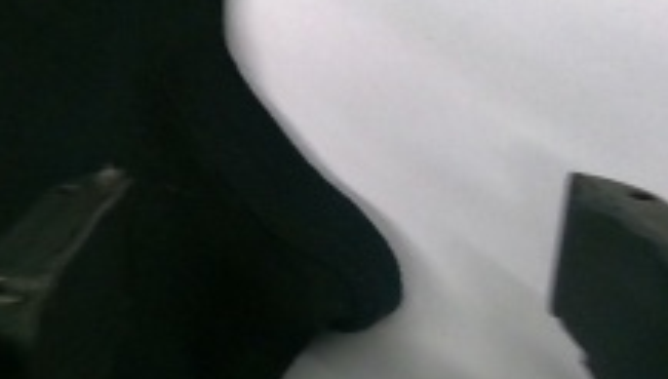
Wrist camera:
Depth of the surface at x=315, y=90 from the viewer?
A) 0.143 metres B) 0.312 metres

A

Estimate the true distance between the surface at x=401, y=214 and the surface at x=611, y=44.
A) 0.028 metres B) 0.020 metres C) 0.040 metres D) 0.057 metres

D

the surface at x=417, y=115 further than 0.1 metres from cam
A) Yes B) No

A

